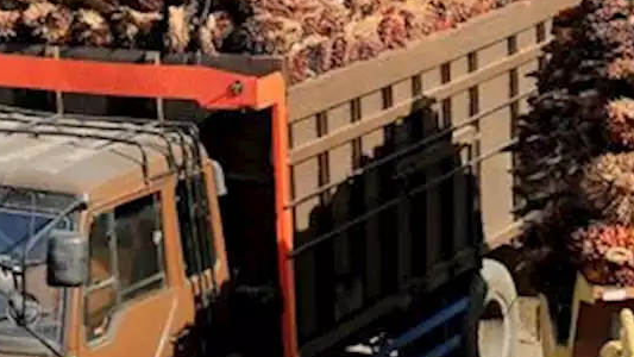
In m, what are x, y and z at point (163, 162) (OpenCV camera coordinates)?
(-0.75, -0.08, 8.53)

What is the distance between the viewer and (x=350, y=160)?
979cm

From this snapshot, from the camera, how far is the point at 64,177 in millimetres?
8032

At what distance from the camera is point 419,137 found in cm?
1064

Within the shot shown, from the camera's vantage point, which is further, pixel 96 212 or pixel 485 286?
pixel 485 286

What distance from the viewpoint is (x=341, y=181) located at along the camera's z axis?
971 cm

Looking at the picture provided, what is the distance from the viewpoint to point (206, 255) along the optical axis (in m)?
8.81

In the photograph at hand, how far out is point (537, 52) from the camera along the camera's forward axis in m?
12.4

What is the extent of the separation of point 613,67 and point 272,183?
1.94 metres

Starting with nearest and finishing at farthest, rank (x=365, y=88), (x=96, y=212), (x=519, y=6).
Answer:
(x=96, y=212) < (x=365, y=88) < (x=519, y=6)

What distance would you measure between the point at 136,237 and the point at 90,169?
0.41 meters

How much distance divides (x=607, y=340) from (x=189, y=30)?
2799 mm

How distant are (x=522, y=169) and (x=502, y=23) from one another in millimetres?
1321

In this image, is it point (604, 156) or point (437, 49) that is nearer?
point (604, 156)

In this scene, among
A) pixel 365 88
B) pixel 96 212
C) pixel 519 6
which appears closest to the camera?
pixel 96 212

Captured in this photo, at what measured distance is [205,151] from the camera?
900 cm

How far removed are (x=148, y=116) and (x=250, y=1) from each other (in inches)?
32.9

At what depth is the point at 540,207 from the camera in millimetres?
10097

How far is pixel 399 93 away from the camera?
10.4 meters

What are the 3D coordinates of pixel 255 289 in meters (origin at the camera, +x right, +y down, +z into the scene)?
(-0.32, 0.58, 9.11)

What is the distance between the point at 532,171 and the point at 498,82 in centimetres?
141

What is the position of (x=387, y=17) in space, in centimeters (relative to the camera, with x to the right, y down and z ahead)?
(42, -97, 1042)

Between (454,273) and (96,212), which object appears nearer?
(96,212)
